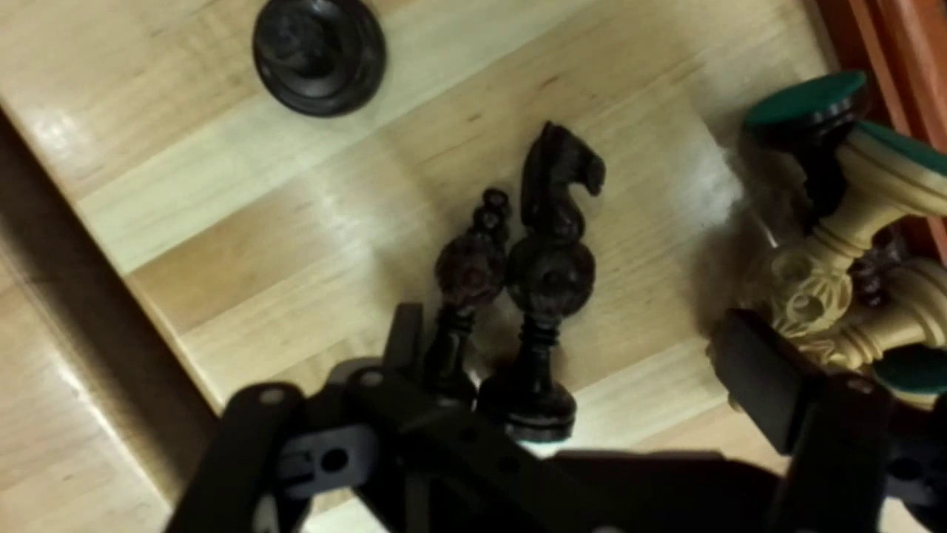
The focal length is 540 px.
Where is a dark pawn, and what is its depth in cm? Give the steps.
Location: (318, 58)
Opposite edges: (254, 58), (386, 58)
Size in pixels = 386 - 254 = 132 px
Real size ~ 3.6 cm
Distance = focal length * real size / size in pixels = 540 * 3.6 / 132 = 14.7 cm
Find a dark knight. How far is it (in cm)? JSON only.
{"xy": [551, 274], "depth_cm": 15.1}
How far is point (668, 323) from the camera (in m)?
0.177
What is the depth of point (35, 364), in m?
0.186
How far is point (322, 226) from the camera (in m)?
0.173
